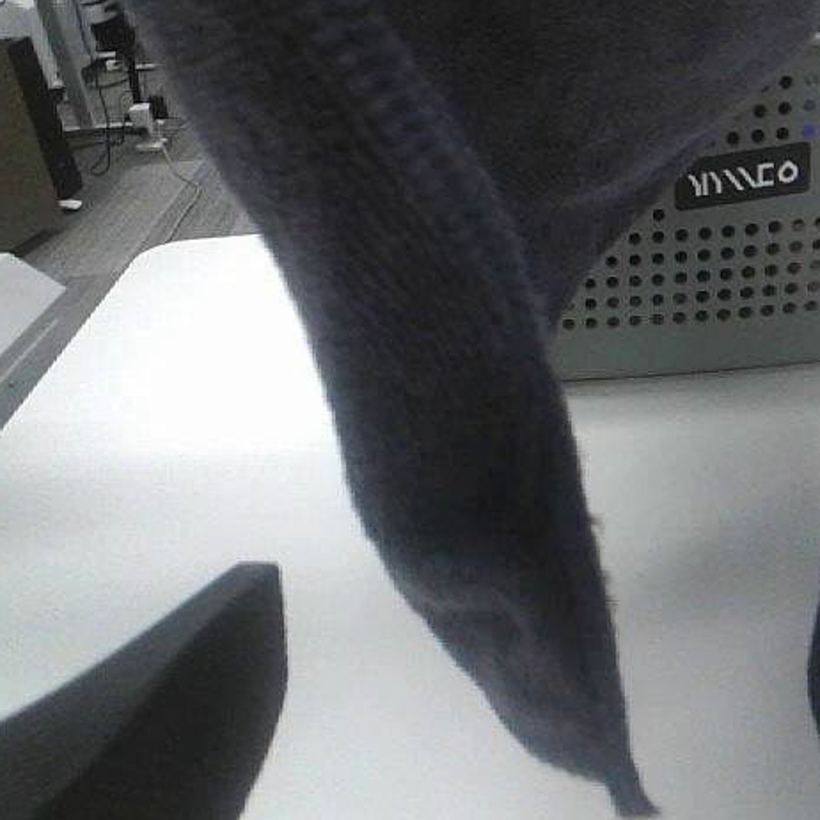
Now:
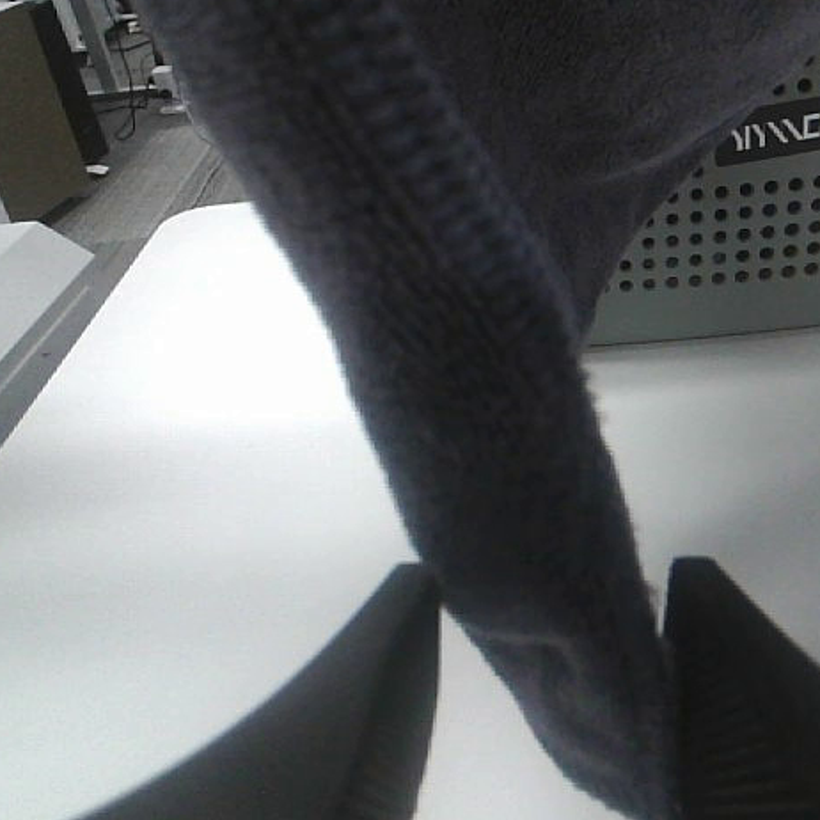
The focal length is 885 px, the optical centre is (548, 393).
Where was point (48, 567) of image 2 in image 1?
[14, 592]
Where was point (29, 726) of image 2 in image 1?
out of view
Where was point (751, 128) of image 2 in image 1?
[708, 175]
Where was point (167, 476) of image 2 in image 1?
[136, 504]
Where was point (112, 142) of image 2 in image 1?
[87, 178]
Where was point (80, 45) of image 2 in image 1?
[57, 81]
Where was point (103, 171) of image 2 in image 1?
[77, 205]
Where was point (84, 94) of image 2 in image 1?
[60, 130]
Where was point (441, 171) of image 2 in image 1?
moved
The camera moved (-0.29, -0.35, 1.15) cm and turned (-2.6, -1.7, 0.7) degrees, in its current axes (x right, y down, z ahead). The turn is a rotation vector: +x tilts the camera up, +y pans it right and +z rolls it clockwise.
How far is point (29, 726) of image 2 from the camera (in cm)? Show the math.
Same point in image 1: out of view, so can't triangulate
Depth ≈ 27.6 cm
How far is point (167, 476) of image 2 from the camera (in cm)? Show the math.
Same point in image 1: (136, 504)
Lens distortion: small
Corrected for the turn = (136, 504) rotated by (2.6, 1.7, -0.7) degrees = (170, 467)
Shift in y = 467 - 476 = -9 px, too small to triangulate
Depth ≈ 37.1 cm
